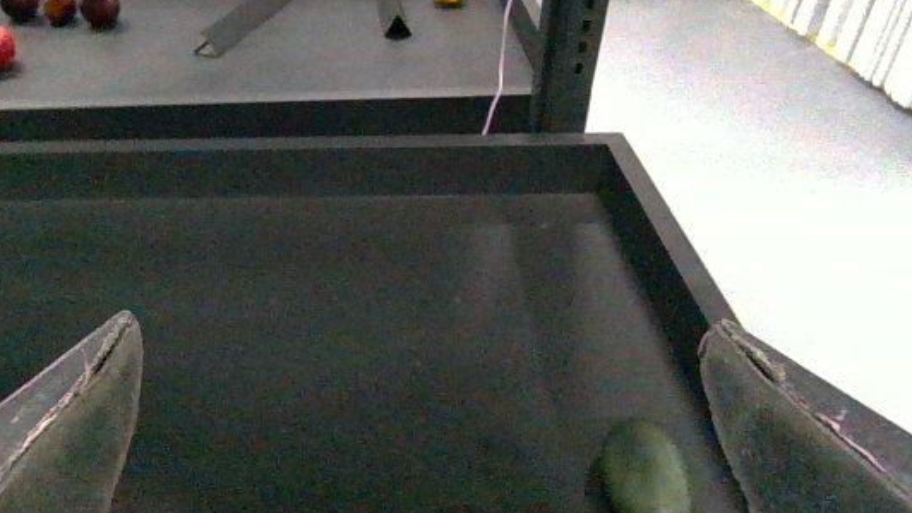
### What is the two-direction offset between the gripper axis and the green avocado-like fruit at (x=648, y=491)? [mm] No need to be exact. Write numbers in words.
Right: one hundred eighty-two millimetres, down: three hundred thirty-six millimetres.

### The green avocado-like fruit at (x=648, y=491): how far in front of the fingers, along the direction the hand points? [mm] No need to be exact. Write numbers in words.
Two hundred eighteen millimetres.

